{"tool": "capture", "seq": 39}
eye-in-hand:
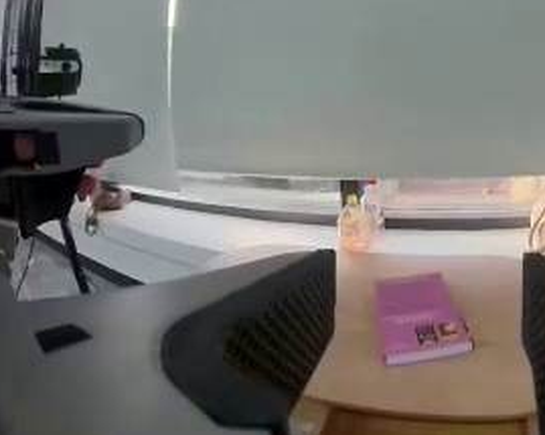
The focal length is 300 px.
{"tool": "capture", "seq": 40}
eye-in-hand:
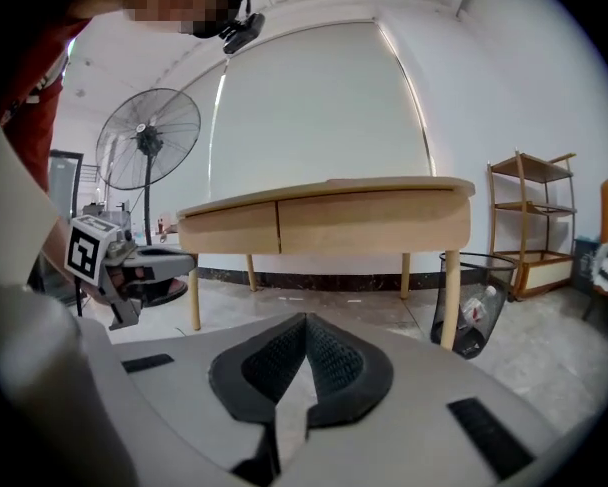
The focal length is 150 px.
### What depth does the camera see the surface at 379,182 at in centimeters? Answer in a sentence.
From the viewpoint of this photo, the surface at 379,182 is 21.8 cm away.

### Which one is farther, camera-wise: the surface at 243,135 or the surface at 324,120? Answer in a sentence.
Ranking the surface at 243,135 and the surface at 324,120 by depth, the farther comes out as the surface at 243,135.

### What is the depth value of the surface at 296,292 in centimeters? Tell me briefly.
The surface at 296,292 is at a depth of 82.5 cm.

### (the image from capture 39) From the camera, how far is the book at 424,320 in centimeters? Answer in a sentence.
The z-distance from the camera to the book at 424,320 is 57.8 cm.

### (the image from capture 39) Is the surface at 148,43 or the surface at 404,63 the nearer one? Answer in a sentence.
Between the surface at 148,43 and the surface at 404,63, the one closer to the camera is the surface at 404,63.

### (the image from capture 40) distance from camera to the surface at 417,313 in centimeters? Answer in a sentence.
The estimated depth of the surface at 417,313 from the camera is 49.0 cm.

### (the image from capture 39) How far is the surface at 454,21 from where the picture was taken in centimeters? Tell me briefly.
The depth of the surface at 454,21 is 70.9 cm.

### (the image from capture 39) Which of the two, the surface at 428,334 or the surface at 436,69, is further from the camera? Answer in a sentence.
Looking at the surface at 428,334 and the surface at 436,69, the one further back is the surface at 436,69.

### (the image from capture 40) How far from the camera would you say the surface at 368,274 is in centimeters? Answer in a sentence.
The range from the camera to the surface at 368,274 is 73.9 cm.

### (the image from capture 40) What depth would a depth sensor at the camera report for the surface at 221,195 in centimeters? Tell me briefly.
The surface at 221,195 sits 116.4 cm from the camera.

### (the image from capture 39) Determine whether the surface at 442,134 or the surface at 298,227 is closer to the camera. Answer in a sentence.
Measured from the camera, the closer of the surface at 442,134 and the surface at 298,227 is the surface at 442,134.

